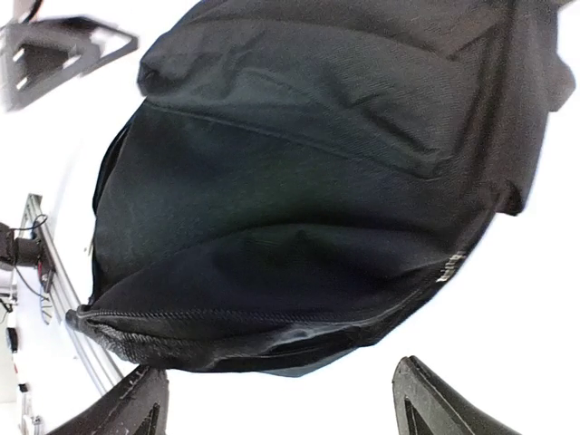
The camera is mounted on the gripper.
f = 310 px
**Let me know the depth of the point at [28, 207]. Use metres. Return JSON.**
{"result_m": 0.647}

**What's the range from the camera to the point at [499, 349] (metres)? Return JSON.**
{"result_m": 0.170}

**The point at [523, 44] — depth (metres)? Return JSON.**
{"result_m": 0.164}

**How much distance lies between the point at [490, 401] and the point at [28, 207], point to point (metres)? Return JSON.**
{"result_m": 0.978}

**Which is more close to camera, the point at [438, 246] or the point at [105, 85]? Return JSON.**
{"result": "point at [438, 246]"}

**In three-dimensional space, how far apart are the point at [343, 419] and the point at [105, 85] (metres)? Return JSON.**
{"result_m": 0.677}

**Distance of the point at [490, 401] from the lens (metres)? Return JSON.**
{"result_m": 0.165}

**From the camera's point of view, is the point at [343, 419] more than 0.1 m away? Return JSON.**
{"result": true}

